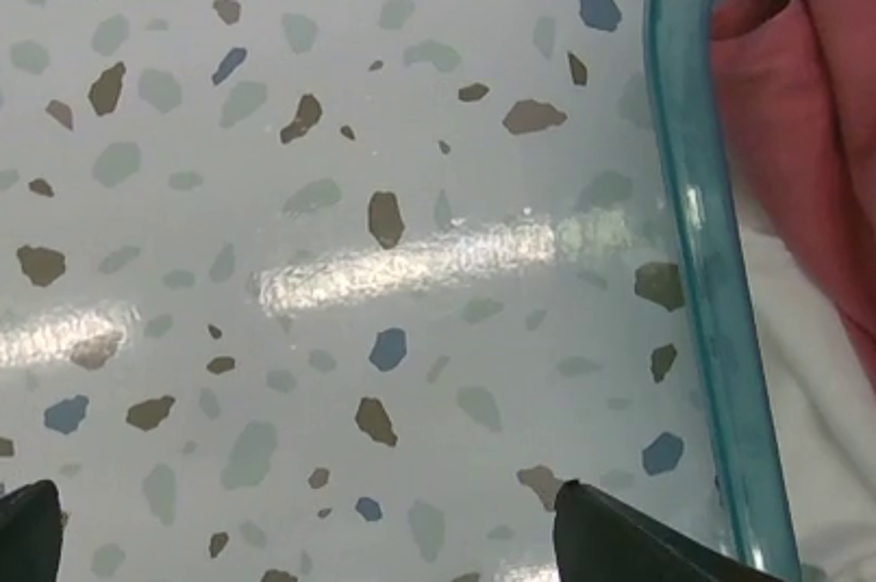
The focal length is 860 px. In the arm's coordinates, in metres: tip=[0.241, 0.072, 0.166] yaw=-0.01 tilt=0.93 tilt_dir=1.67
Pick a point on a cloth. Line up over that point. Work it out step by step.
Cloth: at (853, 55)
Spot straight below the gripper: (371, 475)
Offset right in the picture ≈ 0.131 m
Offset up in the picture ≈ 0.112 m
Picture right, in the arm's axes = (cos(yaw), sin(yaw)) = (cos(-0.01), sin(-0.01)) = (1.000, -0.010)
Picture up, in the arm's axes = (-sin(yaw), cos(yaw)) = (0.010, 1.000)
Move = offset right · picture right + offset up · picture up = 0.131 · (1.000, -0.010) + 0.112 · (0.010, 1.000) = (0.132, 0.111) m
Target = tip + move = (0.241, 0.072) + (0.132, 0.111) = (0.373, 0.183) m
Length of the move = √(0.132² + 0.111²) = 0.172 m
Lined up before the move (within 0.02 m)? 0.172 ≥ 0.02, so no
